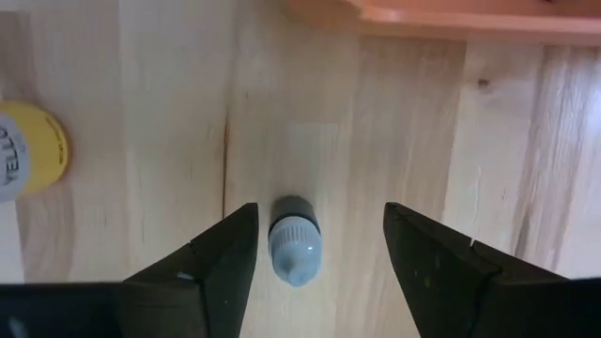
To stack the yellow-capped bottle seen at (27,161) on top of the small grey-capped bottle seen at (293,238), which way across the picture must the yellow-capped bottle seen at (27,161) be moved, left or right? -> right
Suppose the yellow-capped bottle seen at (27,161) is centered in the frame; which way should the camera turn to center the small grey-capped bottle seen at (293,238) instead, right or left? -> right
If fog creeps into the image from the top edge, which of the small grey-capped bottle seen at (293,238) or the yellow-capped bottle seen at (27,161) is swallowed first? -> the yellow-capped bottle
